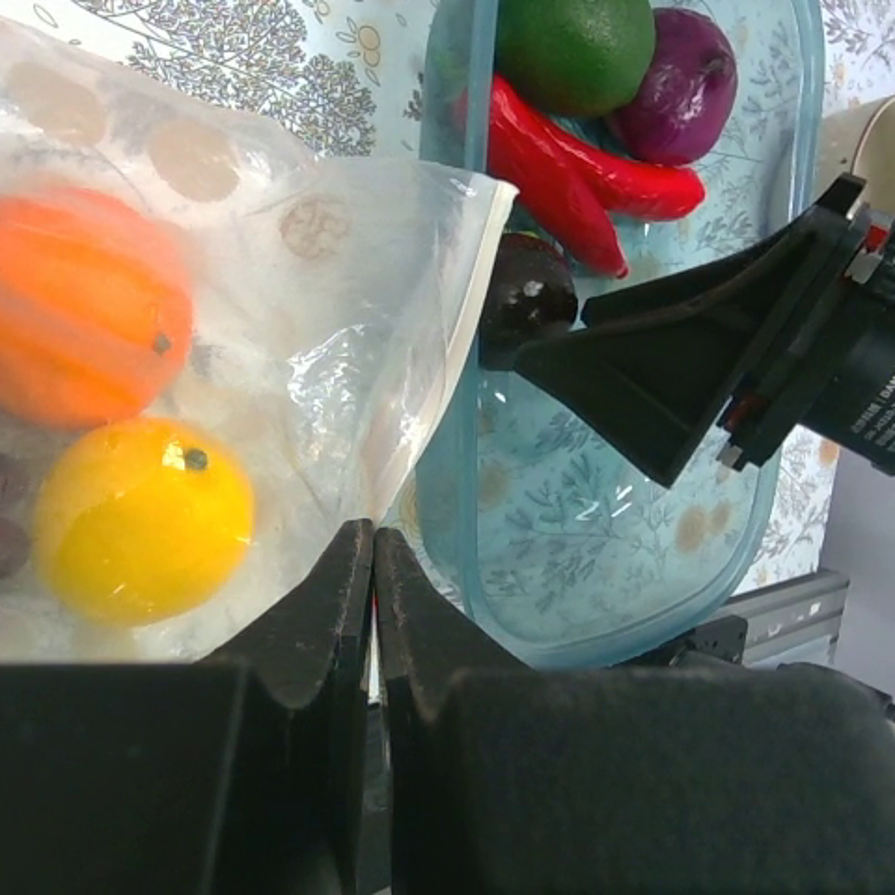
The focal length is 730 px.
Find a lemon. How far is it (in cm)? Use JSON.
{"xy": [142, 517], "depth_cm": 21.6}
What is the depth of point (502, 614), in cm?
43.9
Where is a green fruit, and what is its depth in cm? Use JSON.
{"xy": [577, 56], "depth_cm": 32.4}
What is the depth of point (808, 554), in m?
0.67
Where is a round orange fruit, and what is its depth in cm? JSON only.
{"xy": [64, 302], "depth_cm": 21.0}
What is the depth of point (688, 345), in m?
0.25
